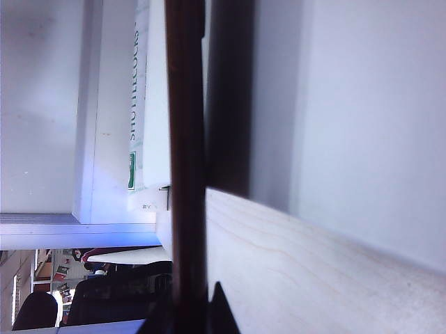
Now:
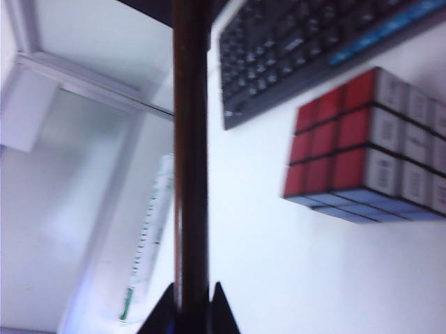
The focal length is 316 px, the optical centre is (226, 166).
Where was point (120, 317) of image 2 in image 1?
[129, 185]
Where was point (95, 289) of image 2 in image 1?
[101, 165]
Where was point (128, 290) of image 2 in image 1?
[131, 156]
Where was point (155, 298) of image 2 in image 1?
[147, 147]
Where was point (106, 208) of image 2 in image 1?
[88, 72]
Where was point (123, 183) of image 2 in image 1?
[100, 38]
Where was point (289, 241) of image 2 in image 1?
out of view
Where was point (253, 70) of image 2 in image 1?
out of view
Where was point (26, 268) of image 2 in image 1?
[17, 152]
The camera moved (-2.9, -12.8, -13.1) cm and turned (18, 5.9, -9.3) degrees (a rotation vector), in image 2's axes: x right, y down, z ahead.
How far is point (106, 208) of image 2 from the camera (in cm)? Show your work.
Match in image 1: (88, 72)
Lens distortion: small
Corrected for the turn = (88, 72) rotated by (-18, -5.9, 9.3) degrees = (65, 148)
Shift in y = 148 - 208 = -60 px
Pixels from centre = 148 - 166 = -18 px
Depth = (focal length * move down - pixels from centre * move ahead) / shift = (316 * (-12.8) - (-18) * (-13.1)) / (-60) = (-4044.8 - 235.8) / (-60) = -4280.6 / (-60) = 71.3 cm
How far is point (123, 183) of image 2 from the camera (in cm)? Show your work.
Match in image 1: (100, 38)
Lens distortion: small
Corrected for the turn = (100, 38) rotated by (-18, -5.9, 9.3) degrees = (87, 120)
Shift in y = 120 - 183 = -63 px
Pixels from centre = 120 - 166 = -46 px
Depth = (focal length * move down - pixels from centre * move ahead) / shift = (316 * (-12.8) - (-46) * (-13.1)) / (-63) = (-4044.8 - 602.6) / (-63) = -4647.4 / (-63) = 73.8 cm
